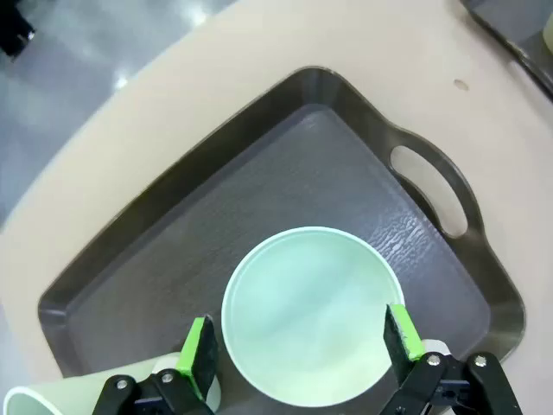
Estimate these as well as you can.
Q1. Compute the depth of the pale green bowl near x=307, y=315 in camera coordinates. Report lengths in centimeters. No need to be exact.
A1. approximately 22 centimeters

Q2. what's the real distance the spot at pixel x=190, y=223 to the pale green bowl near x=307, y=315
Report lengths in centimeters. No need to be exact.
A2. approximately 12 centimeters

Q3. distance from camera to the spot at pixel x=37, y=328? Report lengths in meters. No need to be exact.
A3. approximately 0.29 meters

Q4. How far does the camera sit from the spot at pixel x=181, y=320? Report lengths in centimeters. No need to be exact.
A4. approximately 25 centimeters

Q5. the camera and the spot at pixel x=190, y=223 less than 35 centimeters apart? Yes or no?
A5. yes

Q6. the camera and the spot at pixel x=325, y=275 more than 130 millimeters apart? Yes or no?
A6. yes

